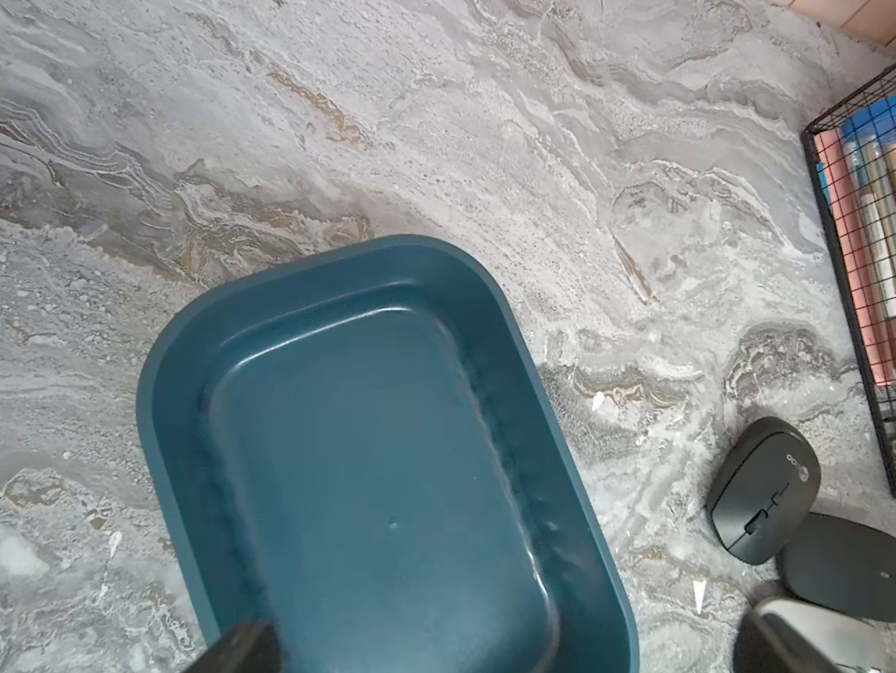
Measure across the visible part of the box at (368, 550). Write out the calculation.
Actual span ≈ 16.5 cm
Opposite edges: (197, 618), (576, 469)
Span in pixels = sqrt((576 - 197)^2 + (618 - 469)^2) = 407 px
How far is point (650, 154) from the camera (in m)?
0.40
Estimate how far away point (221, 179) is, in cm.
29.5
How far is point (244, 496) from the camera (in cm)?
26.1
